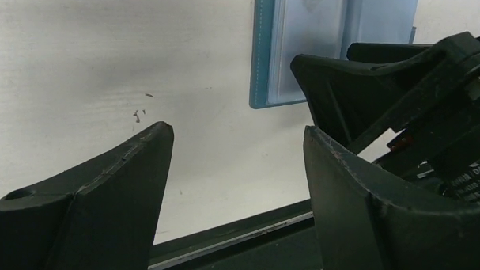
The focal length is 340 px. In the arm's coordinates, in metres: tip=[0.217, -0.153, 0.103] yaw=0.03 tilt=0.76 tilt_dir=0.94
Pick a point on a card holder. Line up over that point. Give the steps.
Card holder: pixel (323, 10)
Going straight down, the gripper lands at: (170, 80)
Gap right in the picture: about 0.118 m
Gap up in the picture: about 0.042 m
Picture right, in the arm's axes = (cos(yaw), sin(yaw)) = (cos(0.03), sin(0.03)) = (1.000, 0.030)
Picture up, in the arm's axes = (-sin(yaw), cos(yaw)) = (-0.030, 1.000)
Move = gap right * picture right + gap up * picture up = 0.118 * (1.000, 0.030) + 0.042 * (-0.030, 1.000) = (0.117, 0.046) m
Target = tip + move = (0.217, -0.153) + (0.117, 0.046) = (0.334, -0.107) m
Distance to move = sqrt(0.117^2 + 0.046^2) = 0.126 m
Lined up already (within 0.02 m)? 0.126 >= 0.02, so no
